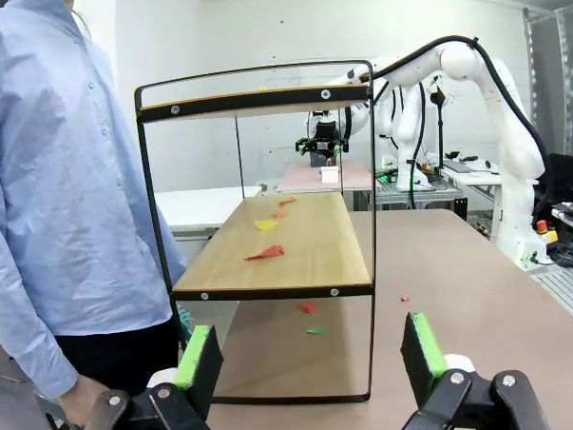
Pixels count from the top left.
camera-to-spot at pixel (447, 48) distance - 0.79 m.
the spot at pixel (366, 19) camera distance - 3.20 m.
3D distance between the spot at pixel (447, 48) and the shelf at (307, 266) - 0.79 m.
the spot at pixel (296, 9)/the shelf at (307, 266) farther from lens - The spot at pixel (296, 9).
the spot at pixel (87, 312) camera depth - 0.44 m.
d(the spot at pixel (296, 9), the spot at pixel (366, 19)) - 0.74 m.
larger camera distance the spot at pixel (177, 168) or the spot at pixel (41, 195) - The spot at pixel (177, 168).
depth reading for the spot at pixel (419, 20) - 3.16 m.
